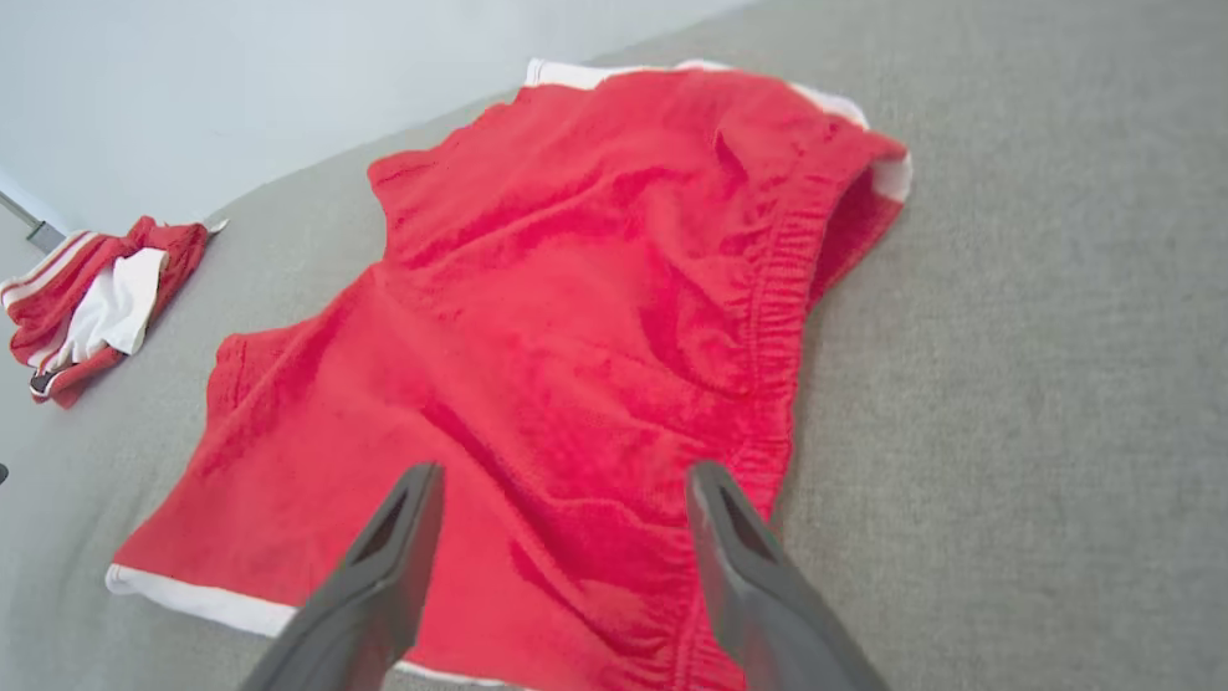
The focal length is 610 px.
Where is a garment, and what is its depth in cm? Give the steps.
Pixel: (83, 303)
Opposite edges: (18, 360), (177, 226)
Size in pixels = sqrt((177 - 18)^2 + (360 - 226)^2) = 208 px
Actual size ≈ 15.4 cm
Depth = focal length * actual size / size in pixels = 610 * 15.4 / 208 = 45.2 cm
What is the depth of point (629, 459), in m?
0.171
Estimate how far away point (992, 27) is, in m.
0.229
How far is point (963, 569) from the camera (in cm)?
13.9
